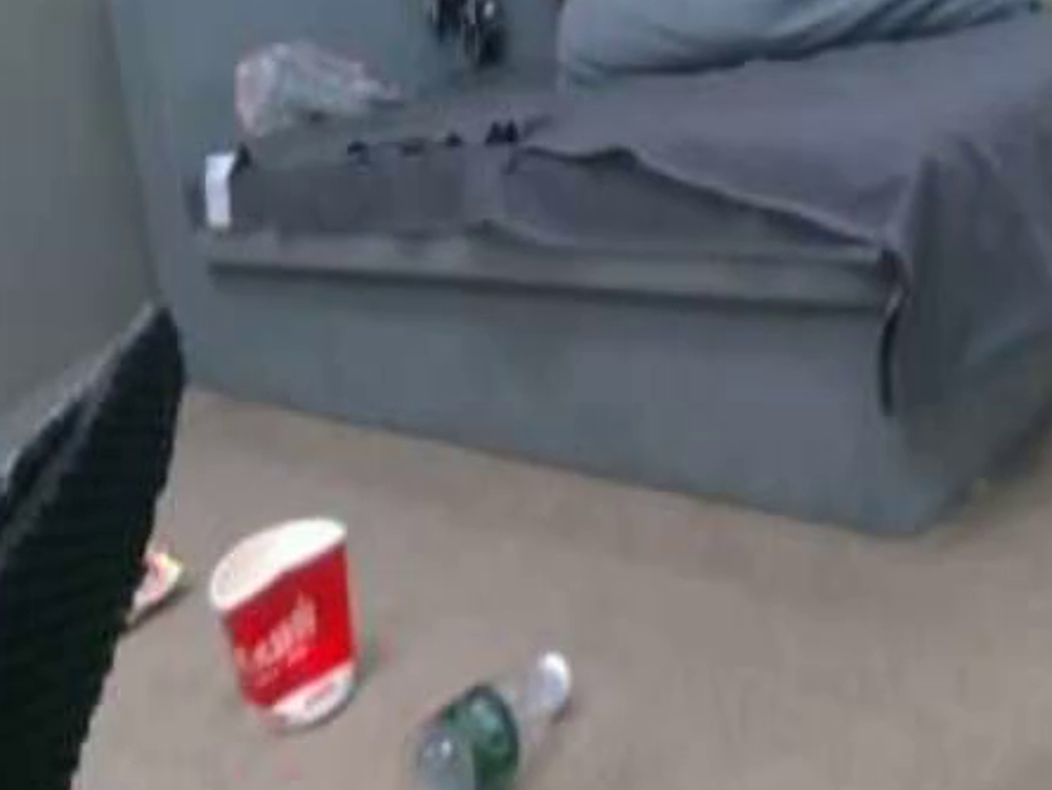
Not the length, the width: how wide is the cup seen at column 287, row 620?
About 10.0 cm.

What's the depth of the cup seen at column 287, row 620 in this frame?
About 90.1 cm.

